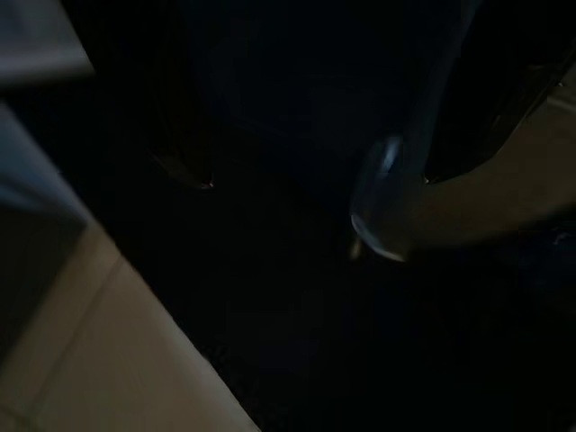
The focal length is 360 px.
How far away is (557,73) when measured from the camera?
0.066m

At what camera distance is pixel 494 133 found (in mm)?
80

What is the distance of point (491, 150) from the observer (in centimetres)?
8.6

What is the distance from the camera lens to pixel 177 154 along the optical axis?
0.275 feet

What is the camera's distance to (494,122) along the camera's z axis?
7.7cm

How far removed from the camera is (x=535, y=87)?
68 mm

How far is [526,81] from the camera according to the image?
68 mm
